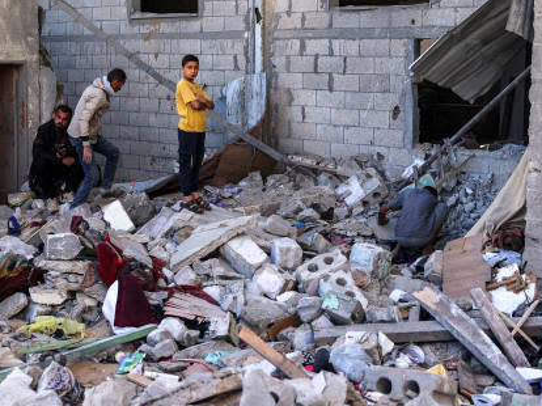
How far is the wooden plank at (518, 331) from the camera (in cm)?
578.5
